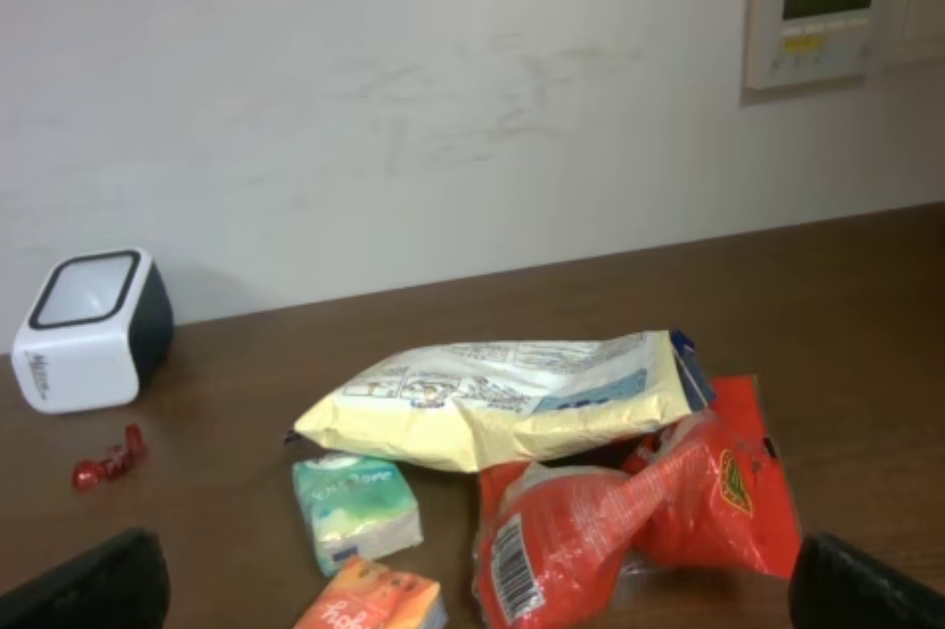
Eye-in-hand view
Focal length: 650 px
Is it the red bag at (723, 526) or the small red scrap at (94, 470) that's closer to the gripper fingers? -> Comparing the red bag at (723, 526) with the small red scrap at (94, 470), the fingertips are nearer to the red bag.
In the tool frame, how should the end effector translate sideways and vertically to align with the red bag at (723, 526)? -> To line the gripper up with the red bag at (723, 526) in its own frame, it should move 9.7 cm to the right and 10.6 cm down.
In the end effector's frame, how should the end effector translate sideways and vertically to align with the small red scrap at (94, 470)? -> In the end effector's frame, pointing the fingers straight at the small red scrap at (94, 470) calls for a shift of 25.0 cm to the left and 18.8 cm down.
